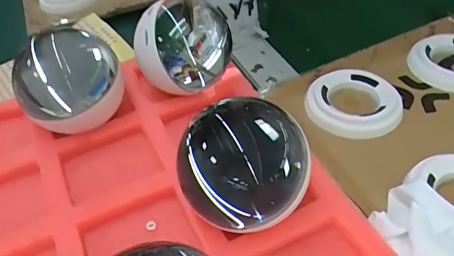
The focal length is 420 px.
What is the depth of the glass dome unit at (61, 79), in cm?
31.2
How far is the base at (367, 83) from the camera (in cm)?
32.7
